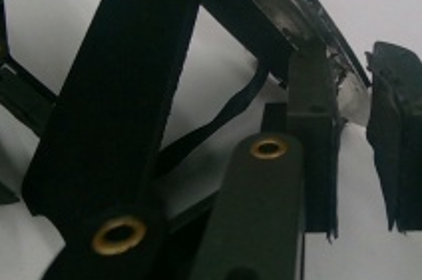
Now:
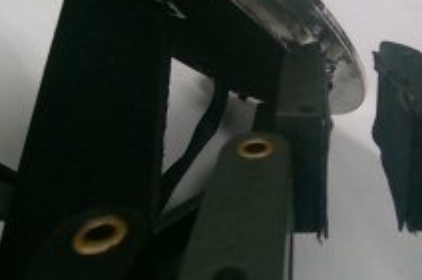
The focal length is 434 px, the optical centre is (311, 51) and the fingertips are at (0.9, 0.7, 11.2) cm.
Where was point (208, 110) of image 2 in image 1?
[246, 86]
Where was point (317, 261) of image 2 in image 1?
[327, 259]
